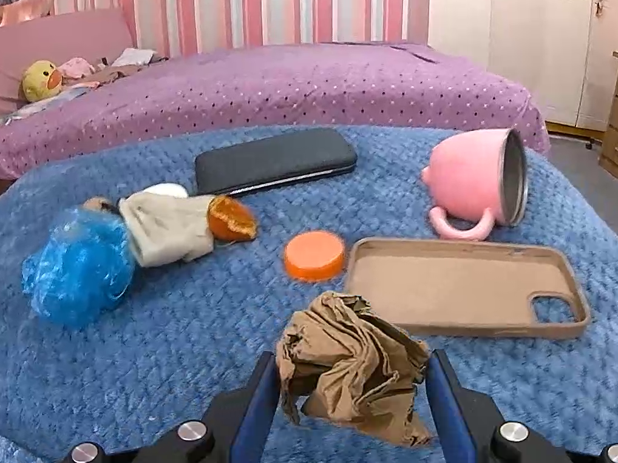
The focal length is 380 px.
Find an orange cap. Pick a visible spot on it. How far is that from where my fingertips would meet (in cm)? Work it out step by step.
Where the fingertips would meet: at (350, 366), depth ≈ 13.1 cm
Orange cap: at (312, 256), depth ≈ 23.8 cm
Ahead = object depth - fingertip depth = 23.8 - 13.1 = 10.7 cm
Right of the fingertips ≈ -2.4 cm
Down from the fingertips ≈ -4.3 cm
Total distance = sqrt(ahead^2 + right^2 + down^2) = sqrt(10.7^2 + (-2.4)^2 + (-4.3)^2) = 11.8 cm
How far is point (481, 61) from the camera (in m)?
2.040
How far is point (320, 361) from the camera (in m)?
0.104
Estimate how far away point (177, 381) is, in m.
0.171
